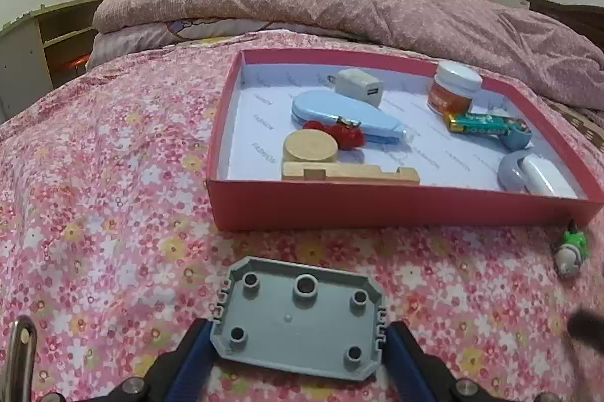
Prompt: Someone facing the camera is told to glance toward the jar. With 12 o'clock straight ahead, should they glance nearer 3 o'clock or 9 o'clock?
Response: 9 o'clock

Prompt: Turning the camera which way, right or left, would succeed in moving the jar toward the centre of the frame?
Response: right

